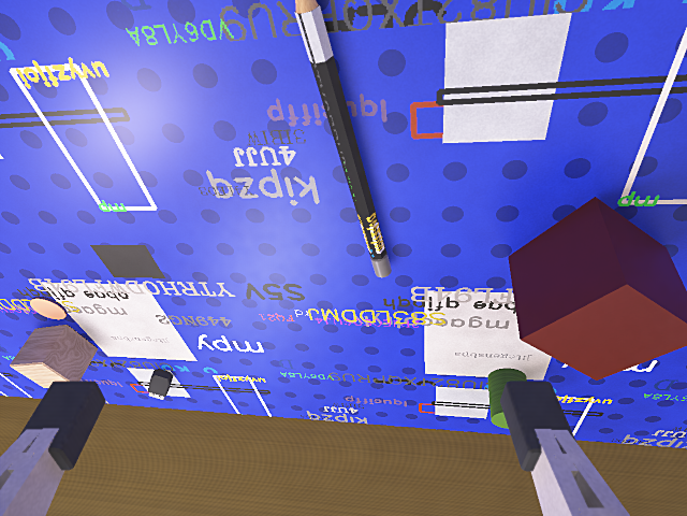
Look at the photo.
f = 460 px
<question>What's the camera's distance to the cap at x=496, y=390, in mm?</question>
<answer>Maybe 274 mm.</answer>
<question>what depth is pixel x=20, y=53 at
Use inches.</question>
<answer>I'd estimate 6.7 in.</answer>
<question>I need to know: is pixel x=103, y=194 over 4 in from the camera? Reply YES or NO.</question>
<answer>YES.</answer>
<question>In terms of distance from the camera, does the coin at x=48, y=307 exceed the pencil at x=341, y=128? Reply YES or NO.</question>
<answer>YES.</answer>
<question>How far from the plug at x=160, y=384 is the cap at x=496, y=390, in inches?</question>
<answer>~9.4 in</answer>
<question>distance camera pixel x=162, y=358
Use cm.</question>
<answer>Depth: 33.1 cm.</answer>
